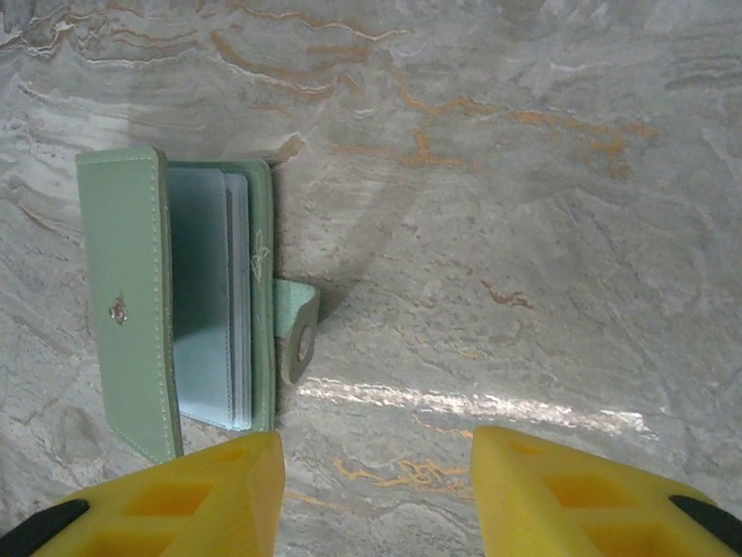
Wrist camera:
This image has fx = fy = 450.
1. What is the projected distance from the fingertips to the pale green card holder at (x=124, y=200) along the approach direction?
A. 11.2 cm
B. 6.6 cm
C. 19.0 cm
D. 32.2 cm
B
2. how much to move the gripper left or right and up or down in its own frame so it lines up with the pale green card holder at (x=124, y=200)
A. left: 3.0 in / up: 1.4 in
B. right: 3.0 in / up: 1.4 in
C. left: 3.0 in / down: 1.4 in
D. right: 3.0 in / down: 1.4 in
A
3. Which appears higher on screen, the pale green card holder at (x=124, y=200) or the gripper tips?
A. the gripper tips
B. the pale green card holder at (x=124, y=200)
B
